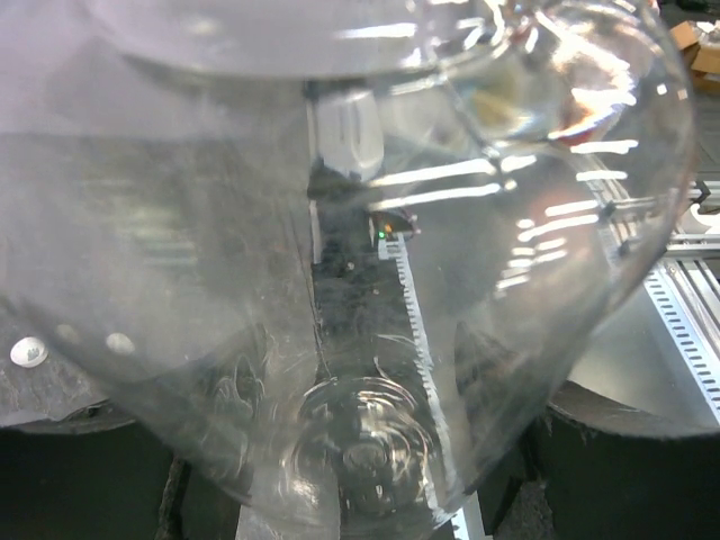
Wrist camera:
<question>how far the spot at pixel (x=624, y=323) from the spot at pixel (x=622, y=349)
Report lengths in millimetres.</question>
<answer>~43 millimetres</answer>
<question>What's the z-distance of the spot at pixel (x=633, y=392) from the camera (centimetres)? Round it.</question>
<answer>~54 centimetres</answer>
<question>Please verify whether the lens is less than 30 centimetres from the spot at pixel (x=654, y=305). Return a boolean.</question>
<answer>false</answer>
